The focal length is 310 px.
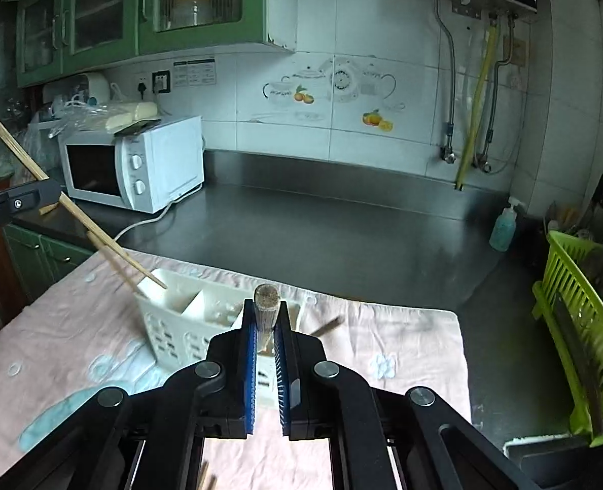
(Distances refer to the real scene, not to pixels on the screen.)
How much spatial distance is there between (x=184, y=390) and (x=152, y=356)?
1.397 ft

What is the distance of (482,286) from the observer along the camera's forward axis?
66.3 cm

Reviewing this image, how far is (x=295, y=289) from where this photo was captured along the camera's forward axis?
590 millimetres

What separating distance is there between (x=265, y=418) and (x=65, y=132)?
1027mm

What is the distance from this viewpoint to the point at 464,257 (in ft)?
2.54

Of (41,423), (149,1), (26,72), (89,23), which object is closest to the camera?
(41,423)

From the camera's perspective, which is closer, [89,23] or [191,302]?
[191,302]

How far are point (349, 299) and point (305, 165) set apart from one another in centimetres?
57.7

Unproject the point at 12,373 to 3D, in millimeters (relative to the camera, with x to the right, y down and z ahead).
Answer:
(-450, 218, 305)

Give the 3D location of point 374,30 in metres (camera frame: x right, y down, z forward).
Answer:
(0.247, -0.647, 0.777)

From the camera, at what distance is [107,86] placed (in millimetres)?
948

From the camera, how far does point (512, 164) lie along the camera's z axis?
0.85 meters

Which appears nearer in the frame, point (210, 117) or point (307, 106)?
point (307, 106)

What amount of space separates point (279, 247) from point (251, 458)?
51.0 cm

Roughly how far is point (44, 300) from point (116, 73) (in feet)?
3.25

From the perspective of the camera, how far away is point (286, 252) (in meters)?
0.73

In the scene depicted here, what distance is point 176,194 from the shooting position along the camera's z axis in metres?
0.92

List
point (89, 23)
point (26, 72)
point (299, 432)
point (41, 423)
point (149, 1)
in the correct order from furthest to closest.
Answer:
point (26, 72)
point (89, 23)
point (149, 1)
point (41, 423)
point (299, 432)

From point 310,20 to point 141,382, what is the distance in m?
1.03

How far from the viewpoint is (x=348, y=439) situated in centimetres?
5.3

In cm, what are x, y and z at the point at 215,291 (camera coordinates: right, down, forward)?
(-10.4, 5.7, 36.8)

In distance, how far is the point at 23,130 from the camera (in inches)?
33.57

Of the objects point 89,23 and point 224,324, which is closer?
point 224,324
